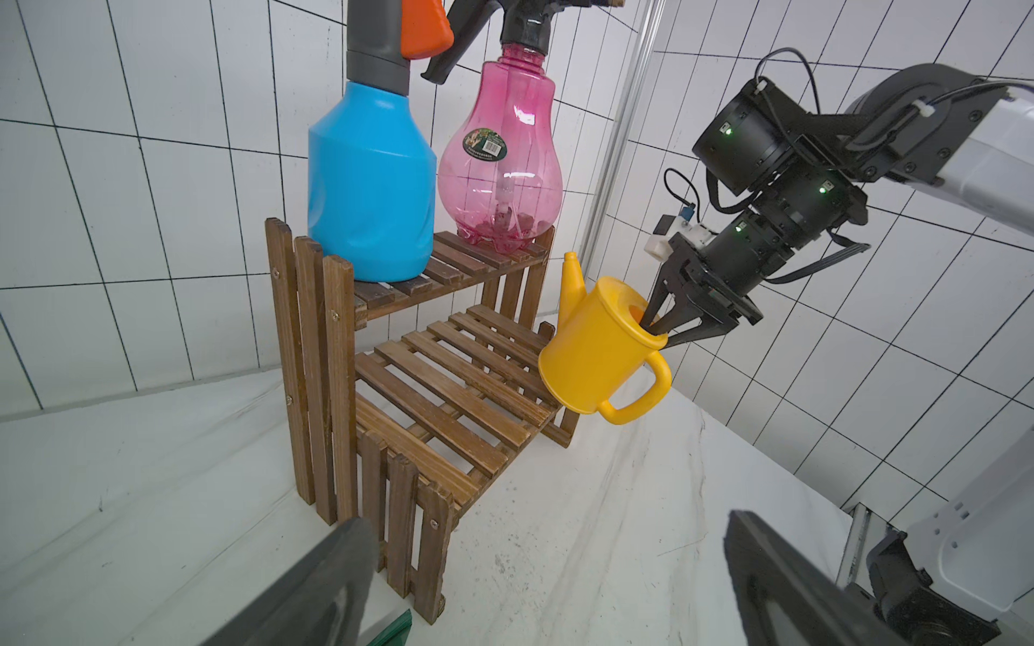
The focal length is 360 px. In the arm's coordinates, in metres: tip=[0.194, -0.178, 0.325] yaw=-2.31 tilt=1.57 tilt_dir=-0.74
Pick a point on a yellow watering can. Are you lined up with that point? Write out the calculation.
Yellow watering can: at (601, 346)
Where the gripper would land if it went straight down: below the picture
Gap right in the picture ≈ 0.078 m
Gap up in the picture ≈ 0.223 m
Picture right, in the arm's axes = (cos(yaw), sin(yaw)) = (cos(-2.31), sin(-2.31)) = (-0.674, -0.739)
Picture up, in the arm's axes = (-sin(yaw), cos(yaw)) = (0.739, -0.674)
Move = gap right × picture right + gap up × picture up = 0.078 × (-0.674, -0.739) + 0.223 × (0.739, -0.674) = (0.112, -0.208) m
New position = tip + move = (0.194, -0.178) + (0.112, -0.208) = (0.306, -0.386) m
Distance to move = √(0.112² + (-0.208)²) = 0.236 m
Lined up (within 0.02 m)? 0.236 ≥ 0.02, so no
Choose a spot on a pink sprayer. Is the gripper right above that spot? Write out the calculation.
Pink sprayer: at (508, 138)
Where the gripper would land if it went straight down: below the picture
Gap right in the picture ≈ -0.044 m
Gap up in the picture ≈ 0.333 m
Picture right, in the arm's axes = (cos(yaw), sin(yaw)) = (cos(-2.31), sin(-2.31)) = (-0.674, -0.739)
Picture up, in the arm's axes = (-sin(yaw), cos(yaw)) = (0.739, -0.674)
Move = gap right × picture right + gap up × picture up = -0.044 × (-0.674, -0.739) + 0.333 × (0.739, -0.674) = (0.276, -0.192) m
New position = tip + move = (0.194, -0.178) + (0.276, -0.192) = (0.470, -0.370) m
Distance to move = √(0.276² + (-0.192)²) = 0.336 m
Lined up (within 0.02 m)? 0.336 ≥ 0.02, so no
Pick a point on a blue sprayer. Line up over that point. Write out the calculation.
Blue sprayer: at (371, 158)
Where the gripper would land if it went straight down: below the picture
Gap right in the picture ≈ -0.124 m
Gap up in the picture ≈ 0.204 m
Picture right, in the arm's axes = (cos(yaw), sin(yaw)) = (cos(-2.31), sin(-2.31)) = (-0.674, -0.739)
Picture up, in the arm's axes = (-sin(yaw), cos(yaw)) = (0.739, -0.674)
Move = gap right × picture right + gap up × picture up = -0.124 × (-0.674, -0.739) + 0.204 × (0.739, -0.674) = (0.234, -0.046) m
New position = tip + move = (0.194, -0.178) + (0.234, -0.046) = (0.428, -0.224) m
Distance to move = √(0.234² + (-0.046)²) = 0.238 m
Lined up before the move (within 0.02 m)? 0.238 ≥ 0.02, so no
